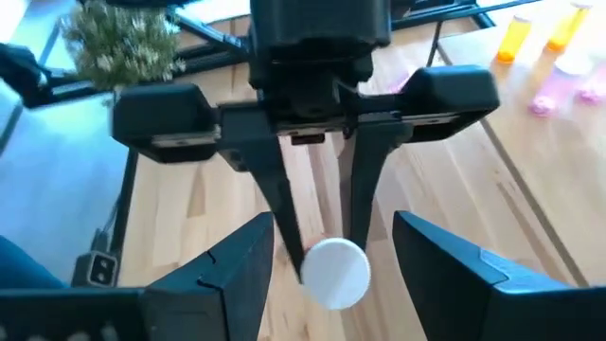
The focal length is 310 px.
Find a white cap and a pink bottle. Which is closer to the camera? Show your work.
White cap: at (335, 266), depth: about 11.7 cm
Pink bottle: at (573, 64), depth: about 28.8 cm
Depths: 11.7 < 28.8
Answer: white cap
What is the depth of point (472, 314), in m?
0.064
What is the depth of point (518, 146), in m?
0.319
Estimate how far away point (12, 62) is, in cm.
61.3
